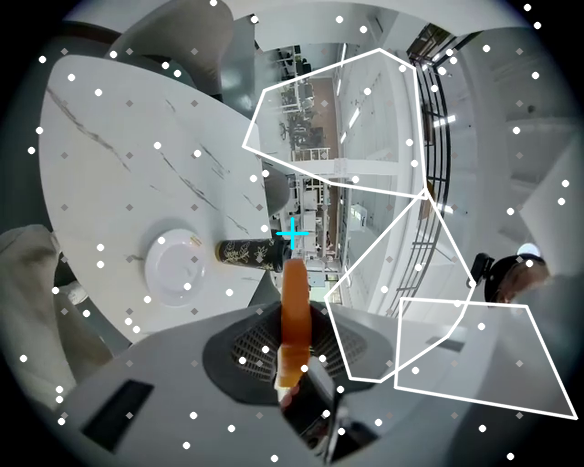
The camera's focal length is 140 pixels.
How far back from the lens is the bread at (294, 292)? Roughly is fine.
100 mm.
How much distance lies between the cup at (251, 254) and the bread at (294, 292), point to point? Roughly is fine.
232 mm.
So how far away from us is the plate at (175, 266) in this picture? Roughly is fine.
214 mm.
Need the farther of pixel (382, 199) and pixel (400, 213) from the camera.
Pixel (382, 199).
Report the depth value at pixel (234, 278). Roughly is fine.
416 mm.
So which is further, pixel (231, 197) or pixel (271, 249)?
Pixel (231, 197).
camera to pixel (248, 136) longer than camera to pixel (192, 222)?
Yes.
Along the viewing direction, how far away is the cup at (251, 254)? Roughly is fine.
310 mm.
